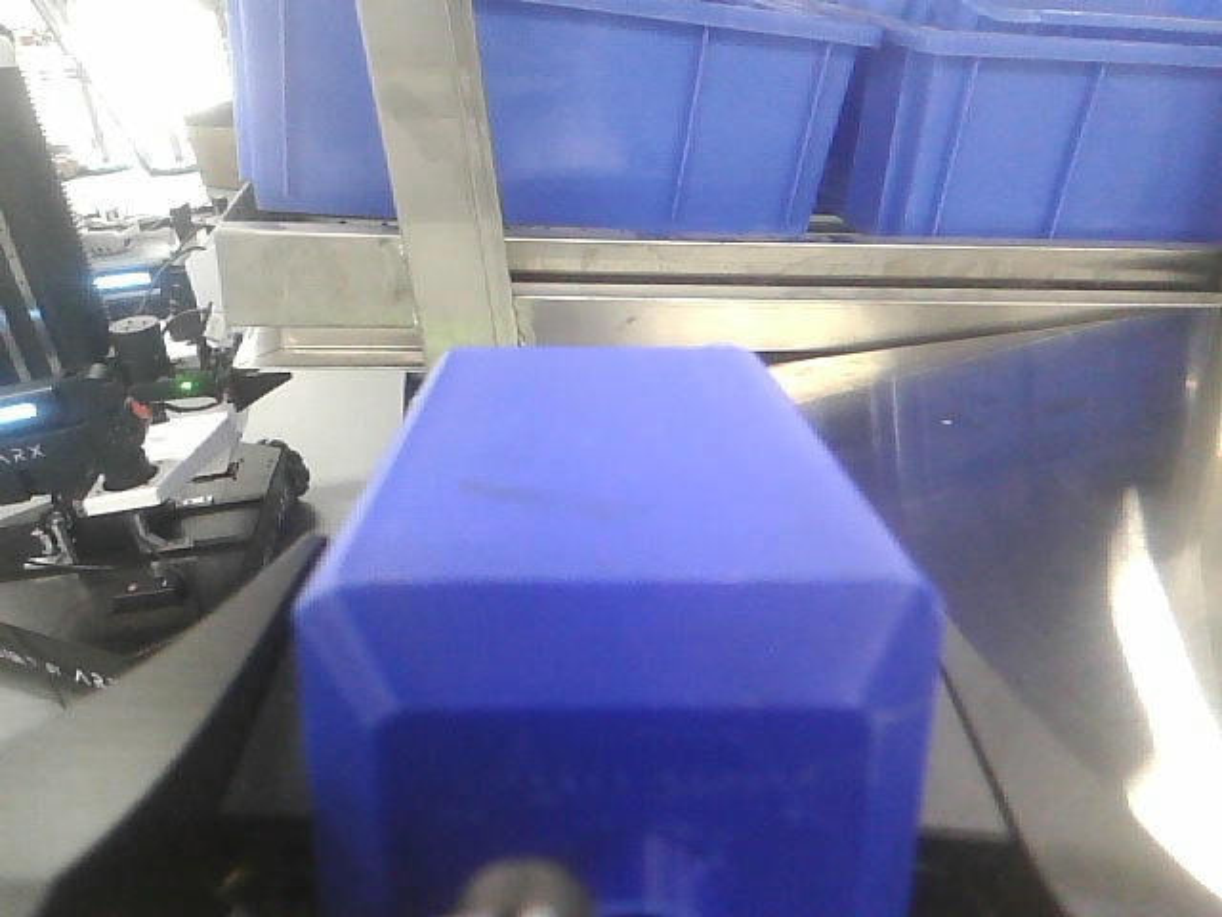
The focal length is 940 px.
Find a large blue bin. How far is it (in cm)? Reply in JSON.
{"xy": [617, 639], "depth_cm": 6.6}
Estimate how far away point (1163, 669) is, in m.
0.397
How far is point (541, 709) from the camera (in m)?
0.066
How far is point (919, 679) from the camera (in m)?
0.066
